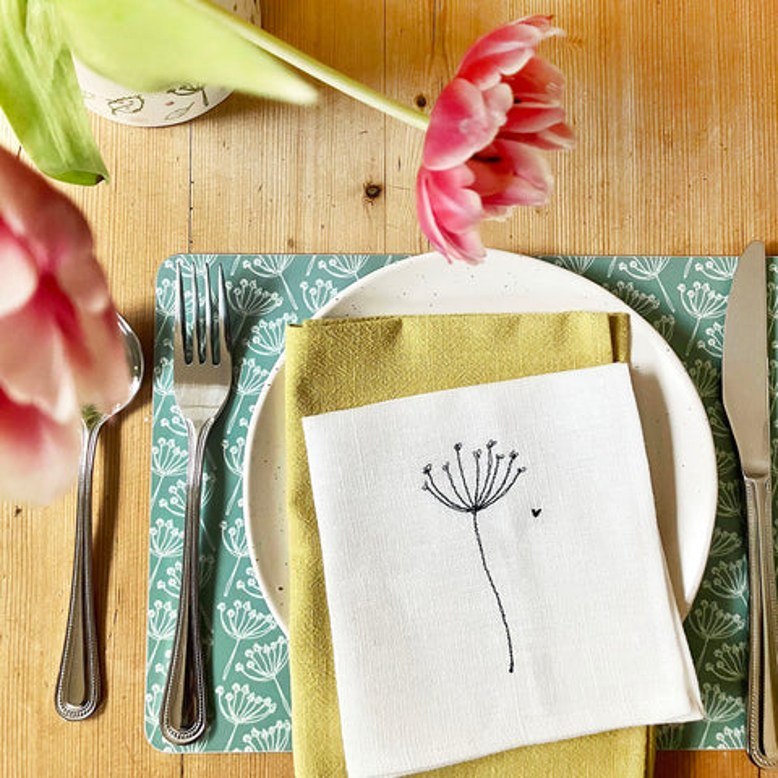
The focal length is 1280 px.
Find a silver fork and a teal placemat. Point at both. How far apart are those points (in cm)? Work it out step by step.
Silver fork: pixel (198, 417), depth ≈ 54.9 cm
Teal placemat: pixel (224, 527), depth ≈ 55.3 cm
Gap across the image ≈ 4.9 cm
Depth gap = 55.3 - 54.9 = 0.4 cm
Straight-line distance = √(gap across the image² + depth gap²) = √(4.9² + 0.4²) = 4.9 cm
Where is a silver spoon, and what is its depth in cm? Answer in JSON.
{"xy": [80, 595], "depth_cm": 54.1}
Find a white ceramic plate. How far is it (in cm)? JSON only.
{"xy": [506, 294], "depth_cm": 54.8}
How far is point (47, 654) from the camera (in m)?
0.548
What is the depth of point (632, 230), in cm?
56.9
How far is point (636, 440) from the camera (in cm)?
52.3
